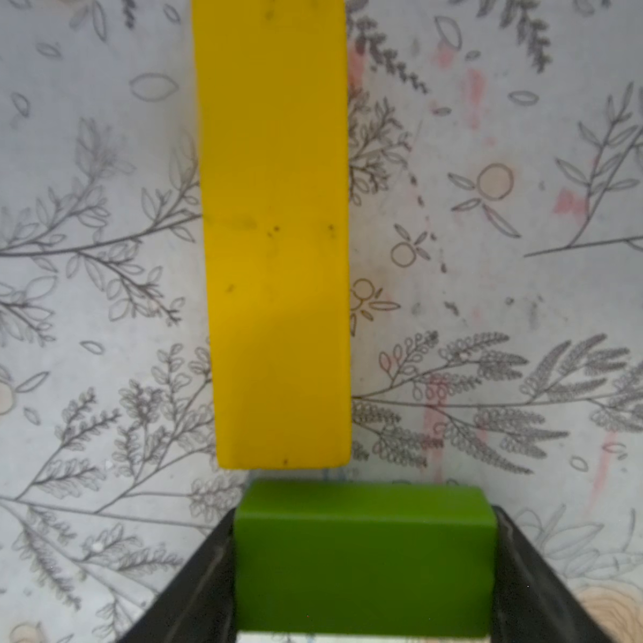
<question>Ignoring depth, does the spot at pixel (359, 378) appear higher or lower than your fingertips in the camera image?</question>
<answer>higher</answer>
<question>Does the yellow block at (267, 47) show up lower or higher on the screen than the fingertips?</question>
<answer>higher</answer>
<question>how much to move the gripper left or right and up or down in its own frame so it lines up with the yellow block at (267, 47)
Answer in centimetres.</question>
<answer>left by 1.9 centimetres, up by 10.1 centimetres</answer>
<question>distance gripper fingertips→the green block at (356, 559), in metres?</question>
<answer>0.014 metres</answer>
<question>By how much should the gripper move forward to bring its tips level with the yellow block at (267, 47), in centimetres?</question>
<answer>2.1 centimetres</answer>
